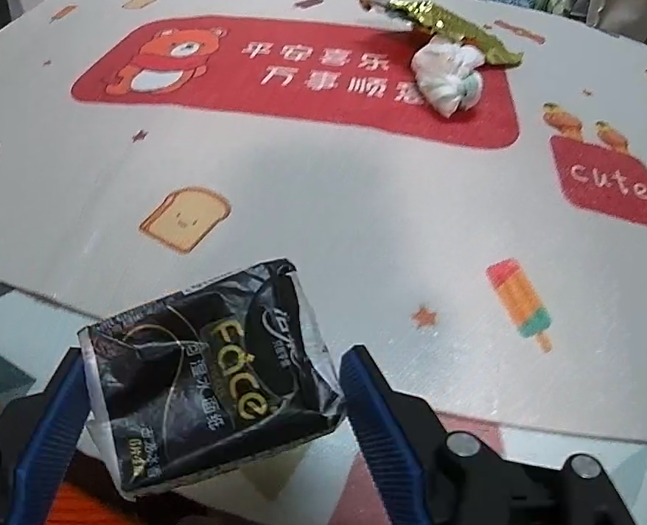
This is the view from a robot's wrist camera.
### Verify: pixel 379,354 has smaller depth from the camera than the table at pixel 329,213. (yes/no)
Yes.

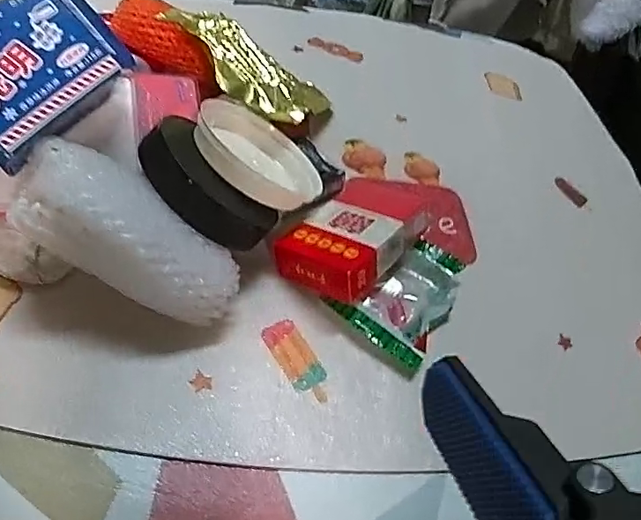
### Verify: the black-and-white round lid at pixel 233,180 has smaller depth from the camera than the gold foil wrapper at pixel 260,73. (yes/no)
Yes.

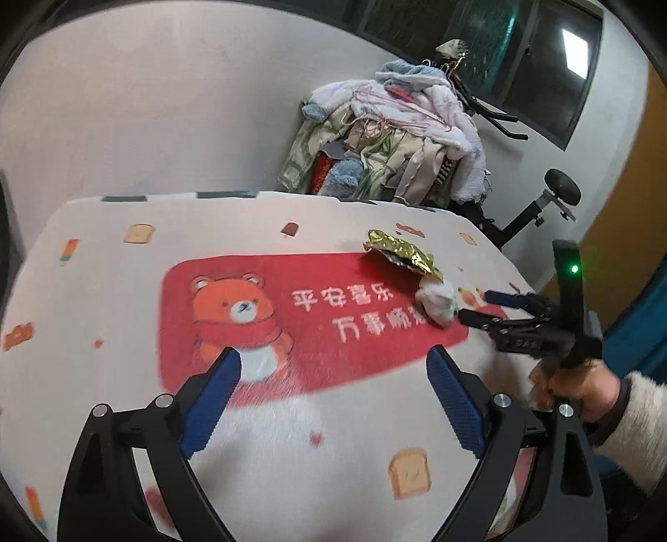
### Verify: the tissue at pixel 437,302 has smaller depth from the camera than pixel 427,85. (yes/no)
Yes.

